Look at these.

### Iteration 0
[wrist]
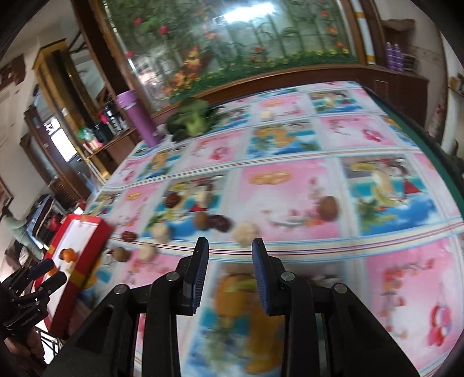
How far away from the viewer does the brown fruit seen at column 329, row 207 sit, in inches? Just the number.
6.4

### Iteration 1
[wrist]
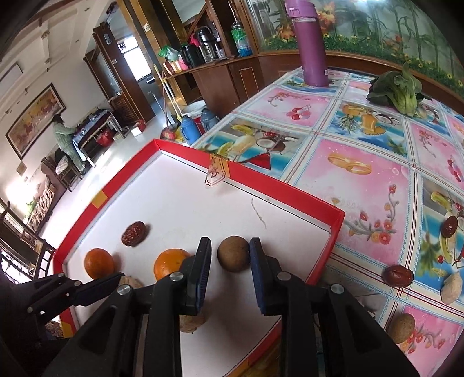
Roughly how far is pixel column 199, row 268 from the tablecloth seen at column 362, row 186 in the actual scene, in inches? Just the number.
6.6
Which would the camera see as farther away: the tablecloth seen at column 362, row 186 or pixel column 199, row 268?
tablecloth seen at column 362, row 186
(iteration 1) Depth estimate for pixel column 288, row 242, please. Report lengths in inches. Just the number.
5.0
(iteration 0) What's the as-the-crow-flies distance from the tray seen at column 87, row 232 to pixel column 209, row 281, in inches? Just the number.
13.4
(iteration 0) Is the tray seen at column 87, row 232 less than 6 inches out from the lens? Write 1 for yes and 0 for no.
0
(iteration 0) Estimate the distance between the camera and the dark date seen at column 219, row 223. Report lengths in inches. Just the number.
7.7
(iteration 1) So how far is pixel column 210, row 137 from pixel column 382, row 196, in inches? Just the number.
9.4
